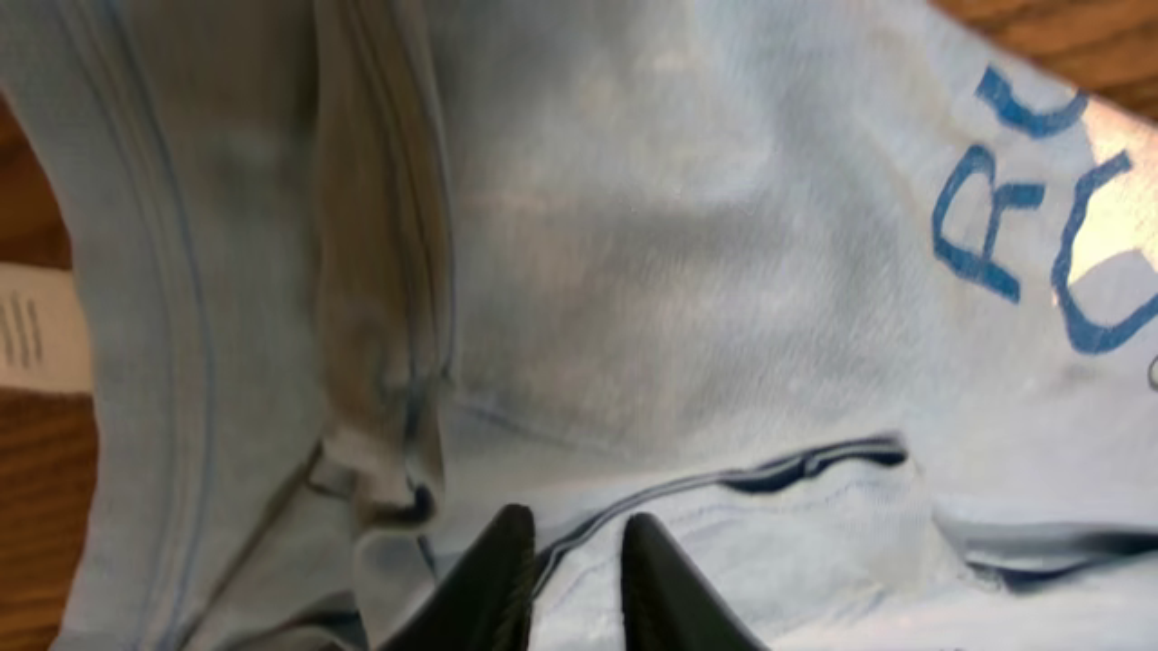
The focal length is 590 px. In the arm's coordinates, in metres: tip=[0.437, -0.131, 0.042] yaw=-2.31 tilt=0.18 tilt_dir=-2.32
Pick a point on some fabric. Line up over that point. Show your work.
Fabric: pixel (549, 255)
Spot straight below the gripper: (544, 398)
Gap right in the picture: about 0.001 m
Gap up in the picture: about 0.031 m
Picture right, in the arm's axes = (cos(yaw), sin(yaw)) = (cos(-2.31), sin(-2.31)) = (-0.674, -0.739)
Picture up, in the arm's axes = (-sin(yaw), cos(yaw)) = (0.739, -0.674)
Move = gap right * picture right + gap up * picture up = 0.001 * (-0.674, -0.739) + 0.031 * (0.739, -0.674) = (0.022, -0.022) m
Target = tip + move = (0.437, -0.131) + (0.022, -0.022) = (0.459, -0.153) m
Length of the move = sqrt(0.022^2 + (-0.022)^2) = 0.031 m
Lined up before the move (within 0.02 m)? 0.031 >= 0.02, so no
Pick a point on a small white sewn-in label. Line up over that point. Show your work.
Small white sewn-in label: pixel (46, 358)
Spot straight below the gripper: (544, 398)
Gap right in the picture: about -0.097 m
Gap up in the picture: about 0.014 m
Picture right, in the arm's axes = (cos(yaw), sin(yaw)) = (cos(-2.31), sin(-2.31)) = (-0.674, -0.739)
Picture up, in the arm's axes = (-sin(yaw), cos(yaw)) = (0.739, -0.674)
Move = gap right * picture right + gap up * picture up = -0.097 * (-0.674, -0.739) + 0.014 * (0.739, -0.674) = (0.076, 0.062) m
Target = tip + move = (0.437, -0.131) + (0.076, 0.062) = (0.513, -0.069) m
Length of the move = sqrt(0.076^2 + 0.062^2) = 0.098 m
Lined up before the move (within 0.02 m)? 0.098 >= 0.02, so no
